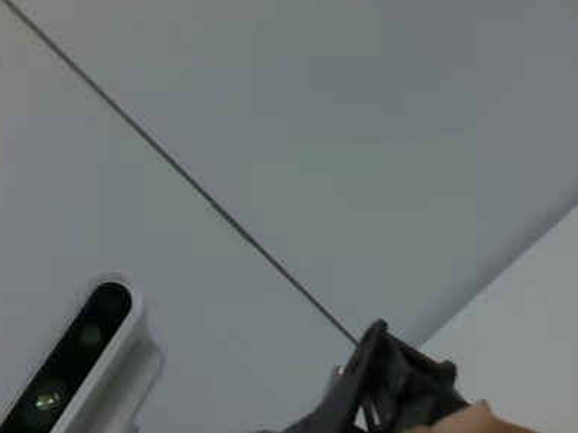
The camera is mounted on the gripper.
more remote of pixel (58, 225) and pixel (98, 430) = pixel (58, 225)
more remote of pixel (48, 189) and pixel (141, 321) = pixel (48, 189)
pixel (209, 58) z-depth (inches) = 26.3
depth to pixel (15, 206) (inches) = 26.8
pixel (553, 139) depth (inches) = 28.6
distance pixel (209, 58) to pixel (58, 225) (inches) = 6.8
